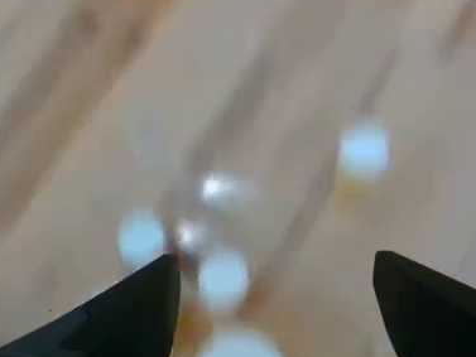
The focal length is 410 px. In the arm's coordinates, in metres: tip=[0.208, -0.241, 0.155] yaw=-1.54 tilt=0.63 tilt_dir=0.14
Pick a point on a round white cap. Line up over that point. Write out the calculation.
Round white cap: pixel (224, 281)
Going straight down, the gripper lands at: (274, 297)
Gap right in the image ≈ -0.026 m
Gap up in the image ≈ 0.006 m
Image right, in the arm's axes = (cos(yaw), sin(yaw)) = (cos(-1.54), sin(-1.54)) = (0.031, -1.000)
Image up, in the arm's axes = (-sin(yaw), cos(yaw)) = (1.000, 0.031)
Move = gap right × image right + gap up × image up = -0.026 × (0.031, -1.000) + 0.006 × (1.000, 0.031) = (0.005, 0.026) m
New position = tip + move = (0.208, -0.241) + (0.005, 0.026) = (0.213, -0.215) m
Distance to move = √(0.005² + 0.026²) = 0.026 m
Already lined up (within 0.02 m)? 0.026 ≥ 0.02, so no
